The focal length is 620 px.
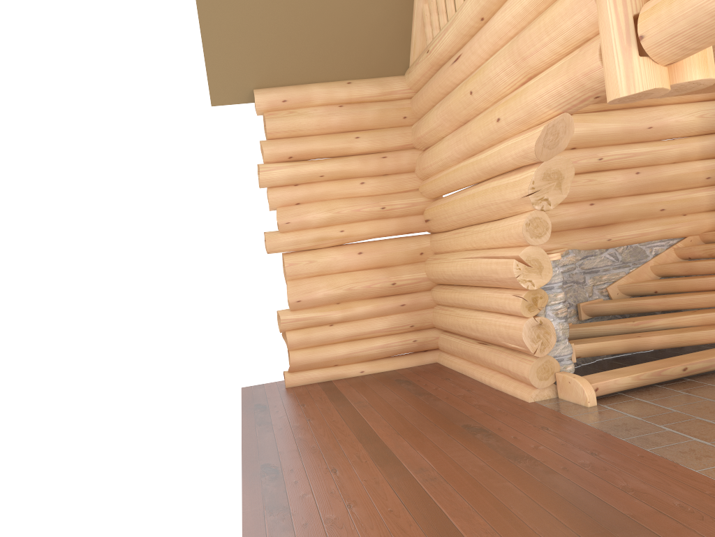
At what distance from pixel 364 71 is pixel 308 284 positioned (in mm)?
3277

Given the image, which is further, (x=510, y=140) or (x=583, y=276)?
(x=583, y=276)

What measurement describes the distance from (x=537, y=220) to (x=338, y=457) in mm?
3060

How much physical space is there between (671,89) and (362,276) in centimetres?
546

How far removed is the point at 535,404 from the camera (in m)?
6.39

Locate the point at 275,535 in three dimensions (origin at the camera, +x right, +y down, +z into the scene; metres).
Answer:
(-0.54, 1.77, 4.11)

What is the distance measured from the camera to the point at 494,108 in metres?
6.48

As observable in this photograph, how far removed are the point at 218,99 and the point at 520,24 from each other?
15.5 feet

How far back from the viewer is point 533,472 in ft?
15.0

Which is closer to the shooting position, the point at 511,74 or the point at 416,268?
the point at 511,74

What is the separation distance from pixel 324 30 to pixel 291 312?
4049mm

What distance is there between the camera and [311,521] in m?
4.24

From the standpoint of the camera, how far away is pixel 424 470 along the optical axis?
4.92 metres

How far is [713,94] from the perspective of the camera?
8.26 metres

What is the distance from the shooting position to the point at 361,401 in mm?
7577

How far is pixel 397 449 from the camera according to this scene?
5551 mm

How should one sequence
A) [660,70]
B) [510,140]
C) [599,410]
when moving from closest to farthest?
[660,70] < [599,410] < [510,140]

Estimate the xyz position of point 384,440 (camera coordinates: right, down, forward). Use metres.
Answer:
(0.25, 1.63, 5.86)

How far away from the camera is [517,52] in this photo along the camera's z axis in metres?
5.78

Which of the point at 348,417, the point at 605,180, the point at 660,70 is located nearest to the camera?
the point at 660,70

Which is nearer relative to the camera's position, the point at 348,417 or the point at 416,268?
the point at 348,417

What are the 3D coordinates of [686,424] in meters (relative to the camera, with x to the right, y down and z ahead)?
(2.75, 1.30, 5.17)

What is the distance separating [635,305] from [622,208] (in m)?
1.27
